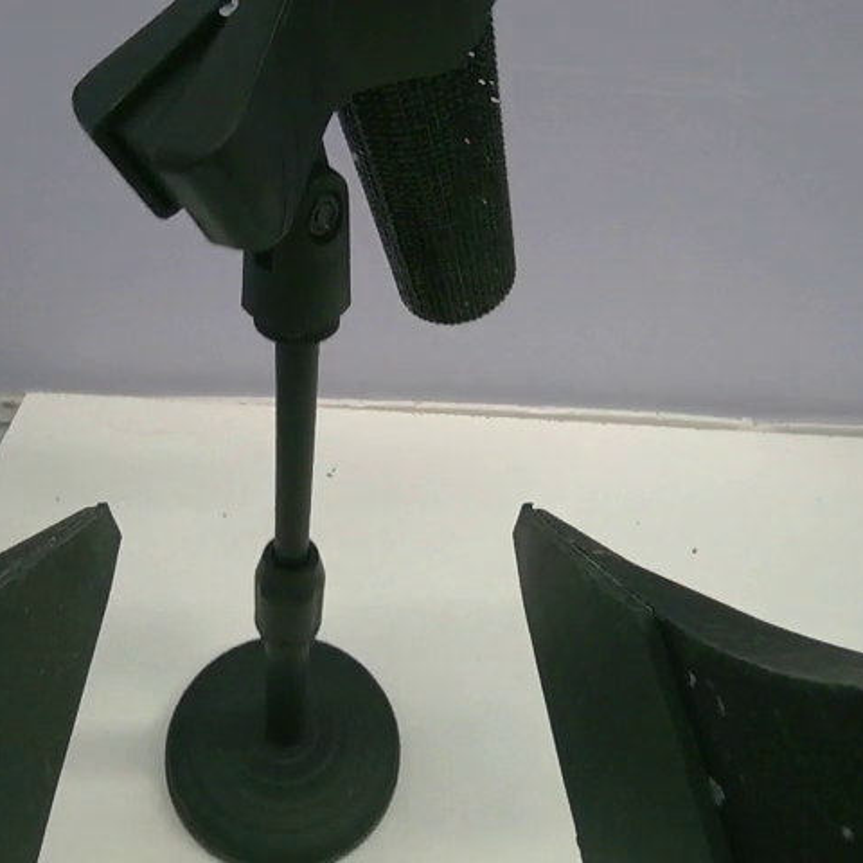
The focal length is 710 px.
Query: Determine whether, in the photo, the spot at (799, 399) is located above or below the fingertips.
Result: Above
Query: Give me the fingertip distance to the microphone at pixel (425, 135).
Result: Roughly 3.8 inches
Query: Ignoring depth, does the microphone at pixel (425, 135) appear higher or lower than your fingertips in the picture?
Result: Higher
